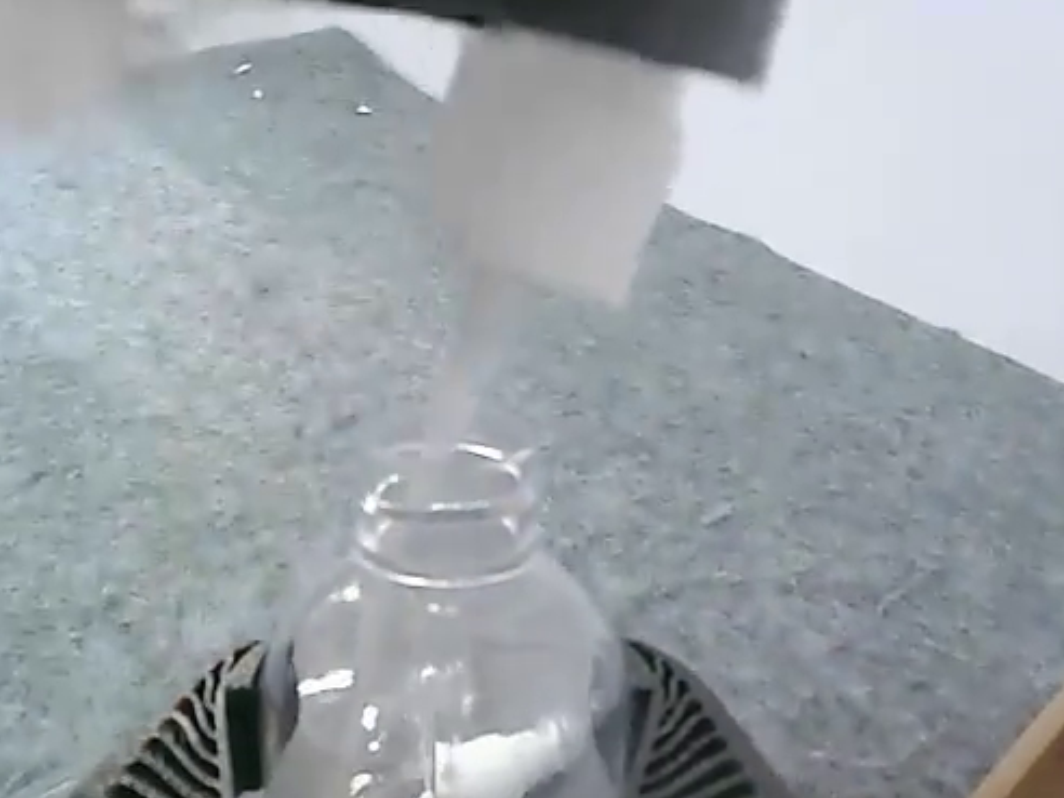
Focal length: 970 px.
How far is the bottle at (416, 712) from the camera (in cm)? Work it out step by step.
Actual size ≈ 4.2 cm
Edges: (264, 712), (628, 712)
Size in the image = 628 - 264 = 364 px
Distance = focal length × actual size / size in the image = 970 × 4.2 / 364 = 11.2 cm
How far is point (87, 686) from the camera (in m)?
0.26
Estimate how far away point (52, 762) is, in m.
0.24
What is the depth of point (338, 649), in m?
0.12
